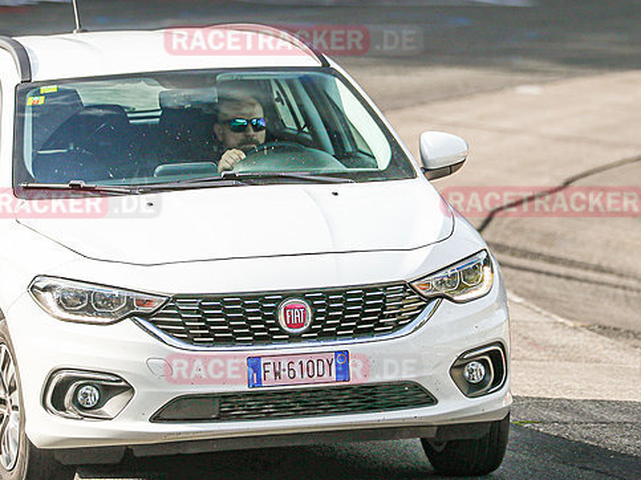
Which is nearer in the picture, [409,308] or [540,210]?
[409,308]

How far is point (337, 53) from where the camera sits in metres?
41.8

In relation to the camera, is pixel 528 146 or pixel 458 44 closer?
pixel 528 146

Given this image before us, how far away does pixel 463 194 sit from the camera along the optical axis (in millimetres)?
31024

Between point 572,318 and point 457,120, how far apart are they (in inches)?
438

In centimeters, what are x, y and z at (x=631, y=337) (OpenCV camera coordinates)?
(204, 64, 2394)

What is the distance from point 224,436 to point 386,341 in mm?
691

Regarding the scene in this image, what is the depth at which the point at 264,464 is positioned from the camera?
1499 centimetres

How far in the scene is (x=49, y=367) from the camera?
13.3 meters

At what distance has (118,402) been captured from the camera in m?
13.2

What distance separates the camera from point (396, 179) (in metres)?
15.2

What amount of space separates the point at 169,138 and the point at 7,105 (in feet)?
2.32

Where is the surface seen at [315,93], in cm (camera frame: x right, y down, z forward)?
(-2, -65, 1626)

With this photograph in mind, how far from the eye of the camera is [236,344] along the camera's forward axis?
13.1 metres

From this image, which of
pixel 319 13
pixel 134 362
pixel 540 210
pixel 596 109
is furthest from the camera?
pixel 319 13

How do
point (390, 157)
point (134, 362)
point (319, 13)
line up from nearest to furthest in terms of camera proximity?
point (134, 362) → point (390, 157) → point (319, 13)

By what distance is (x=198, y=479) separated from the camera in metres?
14.5

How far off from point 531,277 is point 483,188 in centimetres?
407

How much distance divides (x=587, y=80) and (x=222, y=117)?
79.4 feet

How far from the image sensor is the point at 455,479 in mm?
14591

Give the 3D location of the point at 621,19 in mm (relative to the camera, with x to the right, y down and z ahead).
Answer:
(3878, -2845, 46961)

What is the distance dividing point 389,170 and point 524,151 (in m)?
18.4
